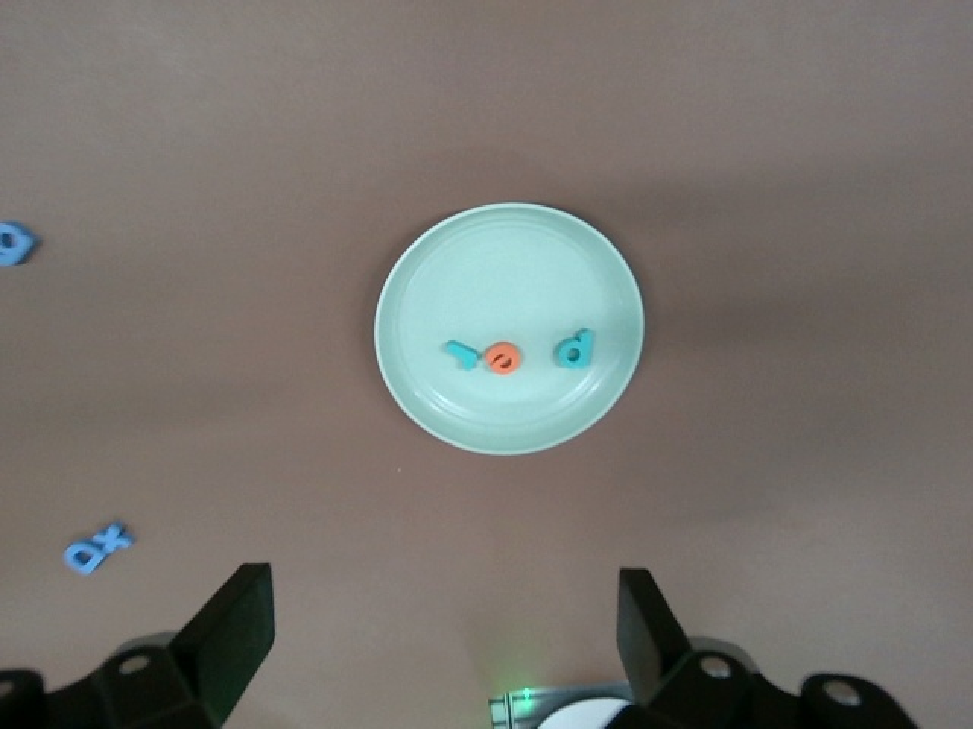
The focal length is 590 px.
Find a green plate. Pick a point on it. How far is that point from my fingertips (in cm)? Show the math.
Where the fingertips would meet: pixel (451, 580), depth ≈ 16.4 cm
Green plate: pixel (522, 274), depth ≈ 43.8 cm
Forward = object depth − fingertip depth = 43.8 − 16.4 = 27.4 cm
Right of the fingertips ≈ 3.5 cm
Down from the fingertips ≈ -12.9 cm
Distance = √(forward² + right² + down²) = √(27.4² + 3.5² + (-12.9)²) = 30.5 cm
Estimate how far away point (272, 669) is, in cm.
60.6
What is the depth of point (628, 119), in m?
0.398
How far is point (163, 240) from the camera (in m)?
0.419
